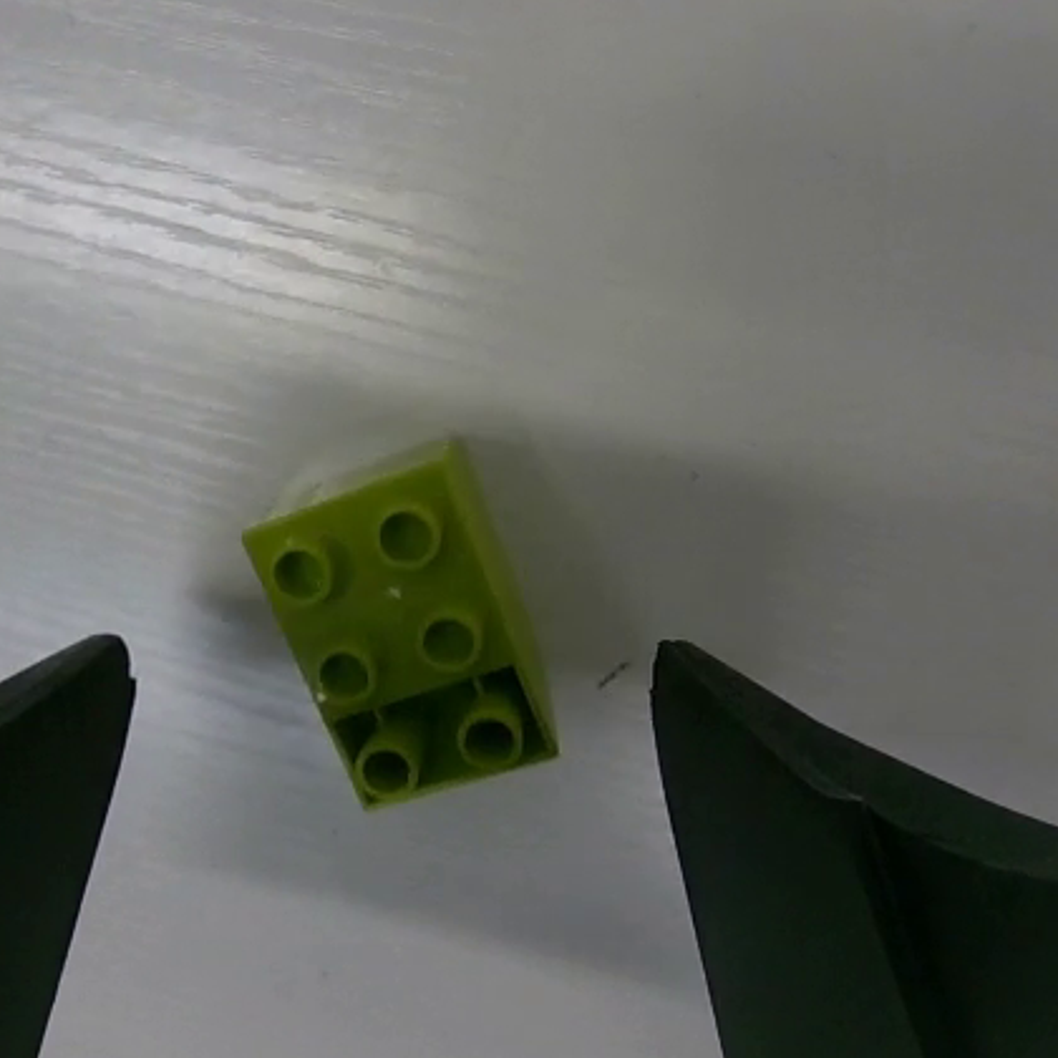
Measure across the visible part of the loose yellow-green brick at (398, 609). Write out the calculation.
Actual size ≈ 4.7 cm
Edges: (350, 486), (465, 782)
Size in pixels = √((465 - 350)² + (782 - 486)²) = 318 px
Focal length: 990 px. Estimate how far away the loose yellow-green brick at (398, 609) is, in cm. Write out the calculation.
Distance from the camera = focal length × actual size / size in pixels = 990 × 4.7 / 318 = 14.6 cm
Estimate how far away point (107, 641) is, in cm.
14.2
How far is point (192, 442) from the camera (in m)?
0.16
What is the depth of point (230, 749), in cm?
17.2
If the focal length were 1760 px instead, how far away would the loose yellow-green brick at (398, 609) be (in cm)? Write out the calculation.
Distance from the camera = focal length × actual size / size in pixels = 1760 × 4.7 / 318 = 26.0 cm
